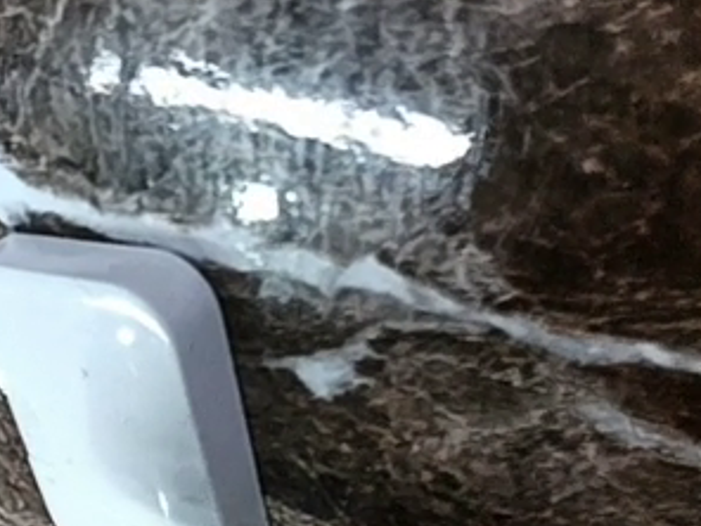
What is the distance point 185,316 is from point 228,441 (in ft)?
0.063

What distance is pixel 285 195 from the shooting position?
8.6 centimetres

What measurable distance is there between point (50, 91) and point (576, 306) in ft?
0.219

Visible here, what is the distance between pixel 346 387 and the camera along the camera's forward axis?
0.095 m

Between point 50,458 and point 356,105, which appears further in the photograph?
point 50,458

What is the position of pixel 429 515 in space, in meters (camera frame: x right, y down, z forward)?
(0.011, 0.031, 0.099)

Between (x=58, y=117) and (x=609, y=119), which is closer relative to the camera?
(x=609, y=119)

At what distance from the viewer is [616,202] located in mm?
71

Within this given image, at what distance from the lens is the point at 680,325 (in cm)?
7.3

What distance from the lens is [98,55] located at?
0.089 metres

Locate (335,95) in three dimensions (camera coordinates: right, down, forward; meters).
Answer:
(-0.001, -0.016, 0.078)

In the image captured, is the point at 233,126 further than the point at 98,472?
No

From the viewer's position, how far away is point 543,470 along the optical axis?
8.8 cm

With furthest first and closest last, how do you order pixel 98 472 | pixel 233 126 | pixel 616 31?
pixel 98 472, pixel 233 126, pixel 616 31

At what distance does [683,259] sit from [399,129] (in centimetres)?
3.0

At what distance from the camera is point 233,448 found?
0.102 metres

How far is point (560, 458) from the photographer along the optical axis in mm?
86

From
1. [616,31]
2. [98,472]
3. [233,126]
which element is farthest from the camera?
[98,472]

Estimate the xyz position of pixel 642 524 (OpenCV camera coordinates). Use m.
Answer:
(0.033, 0.030, 0.085)

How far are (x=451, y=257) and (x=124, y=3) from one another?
45 mm

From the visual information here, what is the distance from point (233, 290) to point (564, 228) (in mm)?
41

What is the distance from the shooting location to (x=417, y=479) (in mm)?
97
